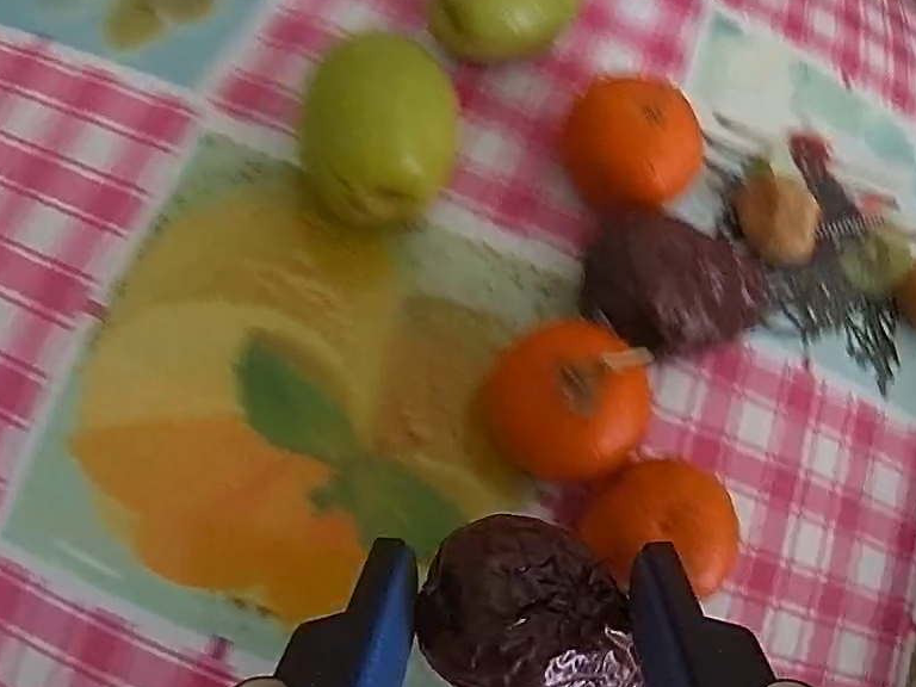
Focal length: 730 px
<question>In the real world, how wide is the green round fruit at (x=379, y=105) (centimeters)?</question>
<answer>4 centimetres</answer>
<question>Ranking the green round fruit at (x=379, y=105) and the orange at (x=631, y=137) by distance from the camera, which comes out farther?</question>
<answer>The orange</answer>
